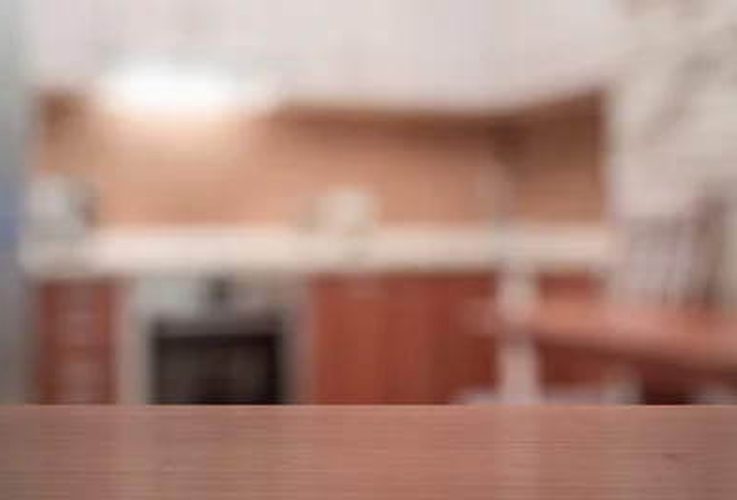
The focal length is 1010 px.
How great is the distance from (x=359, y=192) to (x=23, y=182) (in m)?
2.01

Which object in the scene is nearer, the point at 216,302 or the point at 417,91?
the point at 216,302

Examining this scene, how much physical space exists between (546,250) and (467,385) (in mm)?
845

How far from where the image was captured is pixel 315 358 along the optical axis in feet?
13.5

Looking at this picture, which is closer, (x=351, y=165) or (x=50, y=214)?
(x=50, y=214)

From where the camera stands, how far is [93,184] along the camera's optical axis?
433cm

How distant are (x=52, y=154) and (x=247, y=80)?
90 centimetres

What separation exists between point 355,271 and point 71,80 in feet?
4.55

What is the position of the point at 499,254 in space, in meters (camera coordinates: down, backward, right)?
(0.02, -5.05, 0.65)

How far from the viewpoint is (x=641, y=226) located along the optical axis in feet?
9.91

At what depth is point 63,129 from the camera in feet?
14.1

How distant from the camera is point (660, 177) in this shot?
308 centimetres

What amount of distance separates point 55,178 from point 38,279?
2.29 ft

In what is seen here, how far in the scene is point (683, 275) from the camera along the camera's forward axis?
2.85m

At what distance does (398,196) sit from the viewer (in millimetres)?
4991

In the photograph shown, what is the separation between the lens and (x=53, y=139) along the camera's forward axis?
4.27 meters

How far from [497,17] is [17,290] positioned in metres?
2.71

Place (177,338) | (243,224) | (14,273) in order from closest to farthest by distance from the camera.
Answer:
(14,273) → (177,338) → (243,224)

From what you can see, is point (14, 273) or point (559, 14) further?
point (559, 14)

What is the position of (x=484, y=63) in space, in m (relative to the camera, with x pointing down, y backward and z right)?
(-0.89, -4.82, 0.55)

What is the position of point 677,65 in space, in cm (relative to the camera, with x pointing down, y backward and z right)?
(-55, -301, 91)

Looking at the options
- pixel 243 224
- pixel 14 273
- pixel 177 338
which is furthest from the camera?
pixel 243 224

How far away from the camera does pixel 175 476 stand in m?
0.38
